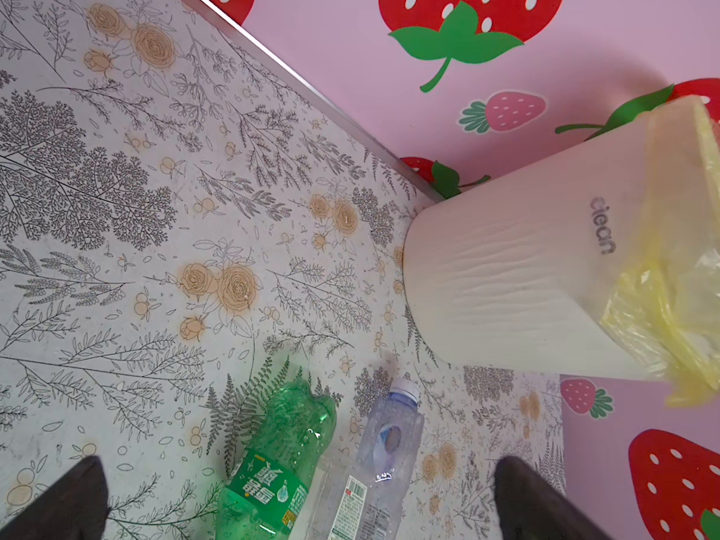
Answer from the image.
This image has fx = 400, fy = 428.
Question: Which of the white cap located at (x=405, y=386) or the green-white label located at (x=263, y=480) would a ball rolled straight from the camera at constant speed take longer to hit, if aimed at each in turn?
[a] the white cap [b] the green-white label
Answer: [a]

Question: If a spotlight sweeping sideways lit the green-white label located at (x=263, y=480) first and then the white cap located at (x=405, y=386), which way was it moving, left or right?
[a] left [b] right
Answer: [b]

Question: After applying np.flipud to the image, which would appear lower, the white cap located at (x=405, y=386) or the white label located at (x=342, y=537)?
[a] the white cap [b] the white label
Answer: [a]

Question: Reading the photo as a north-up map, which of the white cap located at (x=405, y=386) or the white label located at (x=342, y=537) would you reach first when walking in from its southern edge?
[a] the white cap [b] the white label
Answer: [b]

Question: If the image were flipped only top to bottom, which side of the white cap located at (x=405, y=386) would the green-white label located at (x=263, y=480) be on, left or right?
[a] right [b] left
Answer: [b]

